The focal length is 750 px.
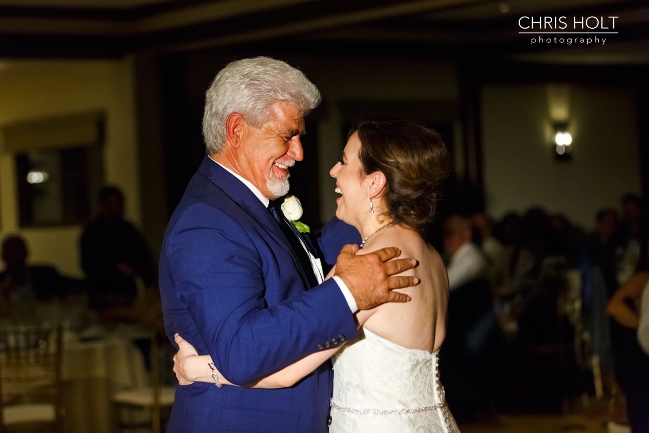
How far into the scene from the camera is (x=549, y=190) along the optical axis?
9953 millimetres

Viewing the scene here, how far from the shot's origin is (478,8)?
7.57 m

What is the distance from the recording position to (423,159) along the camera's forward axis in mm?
1800

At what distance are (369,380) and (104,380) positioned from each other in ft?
11.1

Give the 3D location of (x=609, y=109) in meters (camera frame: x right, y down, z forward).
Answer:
(3.96, -1.49, 10.43)

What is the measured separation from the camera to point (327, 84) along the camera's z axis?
8336 millimetres

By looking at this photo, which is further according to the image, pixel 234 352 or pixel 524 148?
pixel 524 148

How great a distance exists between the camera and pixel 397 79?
8.68 meters

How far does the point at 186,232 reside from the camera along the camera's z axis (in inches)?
61.2

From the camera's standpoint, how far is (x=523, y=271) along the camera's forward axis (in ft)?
21.3

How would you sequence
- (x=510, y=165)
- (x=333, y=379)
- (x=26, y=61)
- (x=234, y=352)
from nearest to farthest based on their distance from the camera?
(x=234, y=352)
(x=333, y=379)
(x=26, y=61)
(x=510, y=165)

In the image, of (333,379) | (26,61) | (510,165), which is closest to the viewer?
(333,379)

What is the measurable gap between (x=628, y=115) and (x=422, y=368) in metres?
9.73

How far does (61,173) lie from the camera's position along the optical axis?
9602 millimetres

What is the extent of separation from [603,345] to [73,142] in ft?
20.4

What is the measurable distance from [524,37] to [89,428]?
247 inches

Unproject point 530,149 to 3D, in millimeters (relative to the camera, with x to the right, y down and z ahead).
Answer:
(2687, -870, 9766)

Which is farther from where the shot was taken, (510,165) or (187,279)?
(510,165)

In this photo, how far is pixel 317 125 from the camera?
8273mm

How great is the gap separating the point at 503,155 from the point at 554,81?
124cm

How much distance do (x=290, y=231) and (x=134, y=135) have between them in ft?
19.7

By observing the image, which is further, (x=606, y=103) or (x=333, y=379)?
(x=606, y=103)

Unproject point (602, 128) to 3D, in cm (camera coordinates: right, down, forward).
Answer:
(385, -122, 1038)
